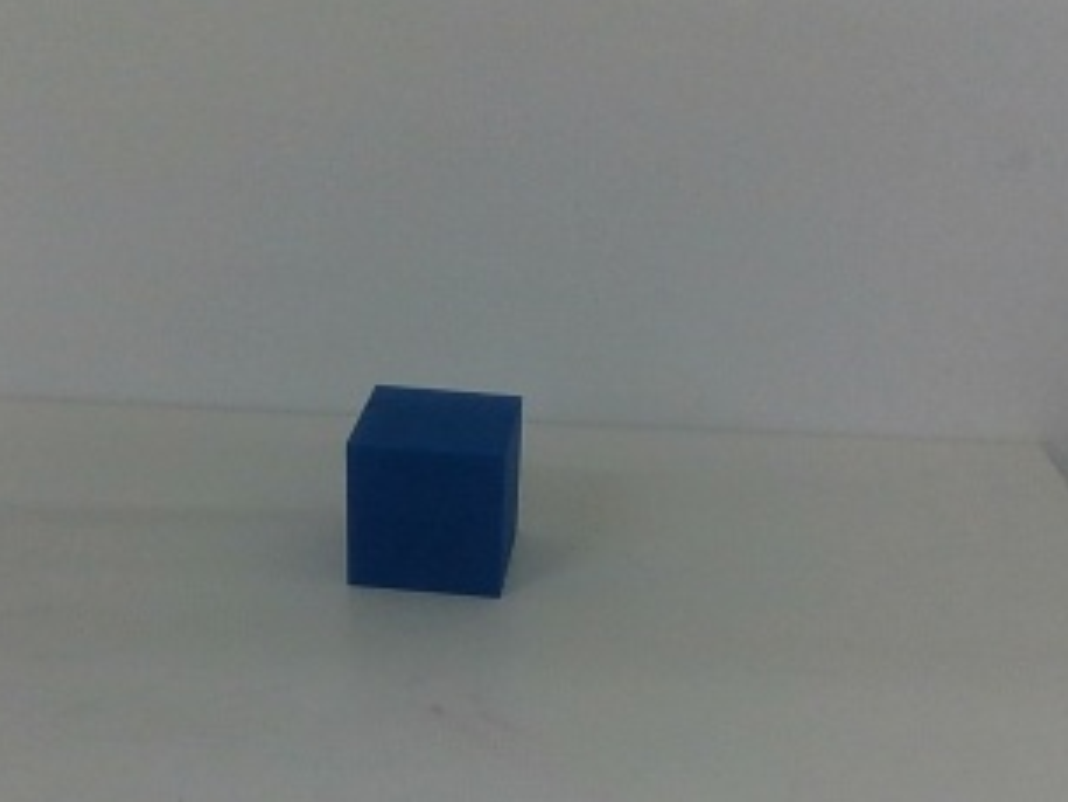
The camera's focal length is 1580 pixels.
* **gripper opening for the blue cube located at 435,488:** 5 centimetres
